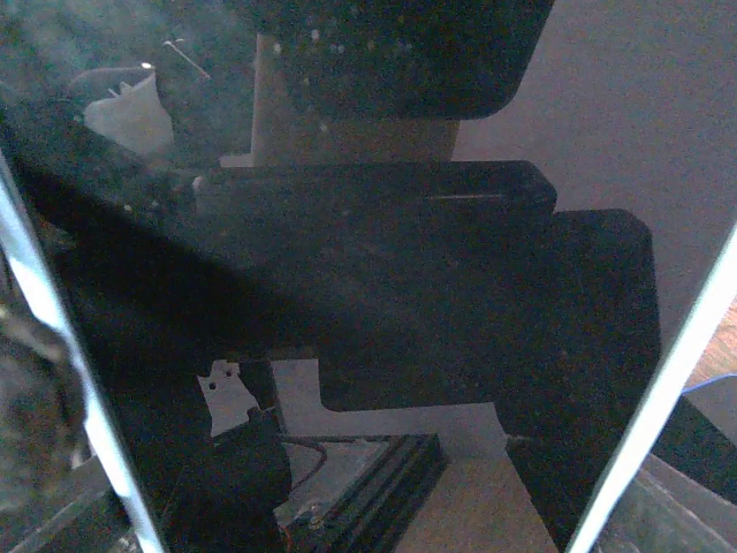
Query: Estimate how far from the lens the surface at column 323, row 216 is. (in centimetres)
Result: 4.9 centimetres.
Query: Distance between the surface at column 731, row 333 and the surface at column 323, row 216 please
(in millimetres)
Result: Around 323 millimetres.
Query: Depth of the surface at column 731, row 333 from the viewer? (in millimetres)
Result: 273 millimetres or so.
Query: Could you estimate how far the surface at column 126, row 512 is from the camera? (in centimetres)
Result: The camera is 5.3 centimetres from the surface at column 126, row 512.
